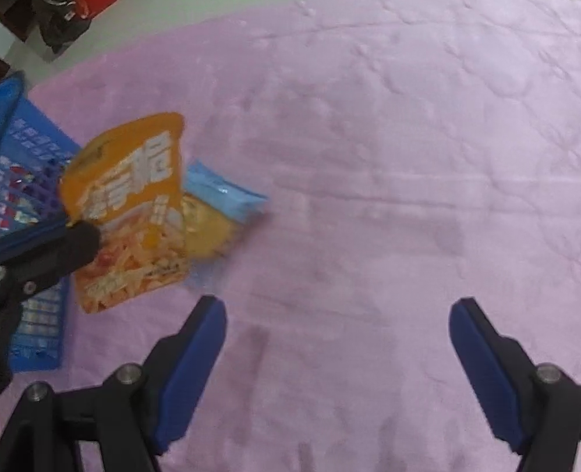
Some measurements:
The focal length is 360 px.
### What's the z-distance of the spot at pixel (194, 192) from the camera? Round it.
about 9 in

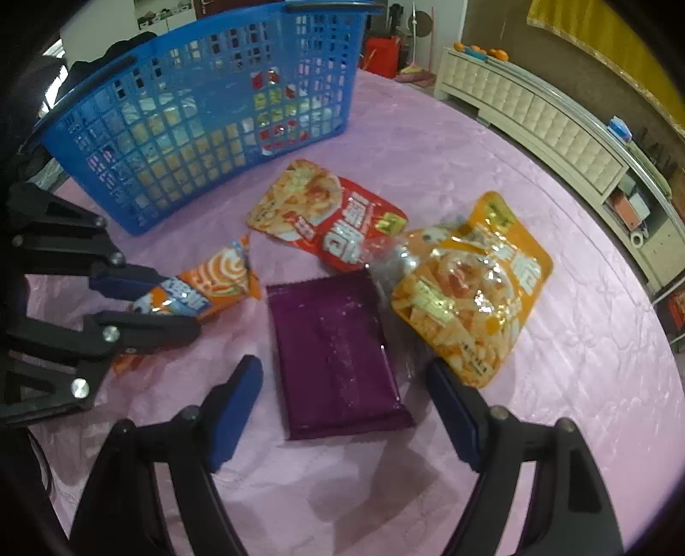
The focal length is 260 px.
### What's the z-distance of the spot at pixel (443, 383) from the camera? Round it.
about 4 in

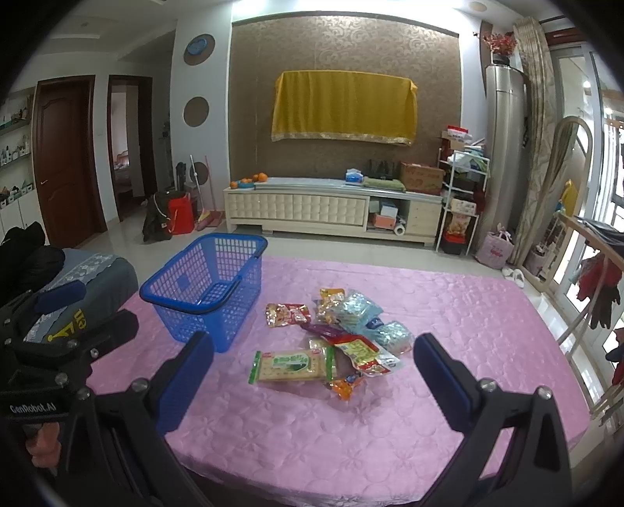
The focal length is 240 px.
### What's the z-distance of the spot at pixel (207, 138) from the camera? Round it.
about 72 in

